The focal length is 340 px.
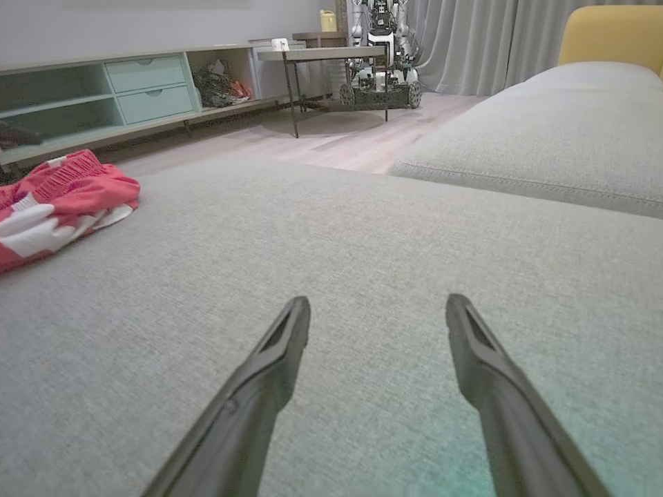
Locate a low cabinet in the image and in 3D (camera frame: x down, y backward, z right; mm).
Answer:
(103, 90), at (-804, -1916, -1161)

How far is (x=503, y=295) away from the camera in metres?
0.167

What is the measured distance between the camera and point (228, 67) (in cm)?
257.6

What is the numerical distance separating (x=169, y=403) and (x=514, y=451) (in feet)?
0.445

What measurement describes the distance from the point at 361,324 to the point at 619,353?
114mm

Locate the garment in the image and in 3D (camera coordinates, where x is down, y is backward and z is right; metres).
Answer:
(20,214), at (-0.024, -0.265, -0.222)

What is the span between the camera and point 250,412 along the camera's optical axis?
0.230 feet

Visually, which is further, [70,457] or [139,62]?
[139,62]

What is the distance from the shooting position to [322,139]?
7.102ft

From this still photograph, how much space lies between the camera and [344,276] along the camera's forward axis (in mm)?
199

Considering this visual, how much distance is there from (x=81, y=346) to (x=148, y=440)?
8.1 centimetres

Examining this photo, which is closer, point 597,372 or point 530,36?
point 597,372

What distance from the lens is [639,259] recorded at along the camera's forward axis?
0.183 metres

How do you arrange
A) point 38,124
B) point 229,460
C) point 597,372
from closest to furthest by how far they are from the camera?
point 229,460, point 597,372, point 38,124

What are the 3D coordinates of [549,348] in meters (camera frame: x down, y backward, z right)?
(0.043, -0.134, 0.094)

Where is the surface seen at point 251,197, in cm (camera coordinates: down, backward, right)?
(-4.6, -33.3, -7.4)

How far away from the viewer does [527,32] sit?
294.9cm

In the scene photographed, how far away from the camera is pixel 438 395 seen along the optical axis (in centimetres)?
12.4

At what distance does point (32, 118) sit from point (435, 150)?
7.138ft
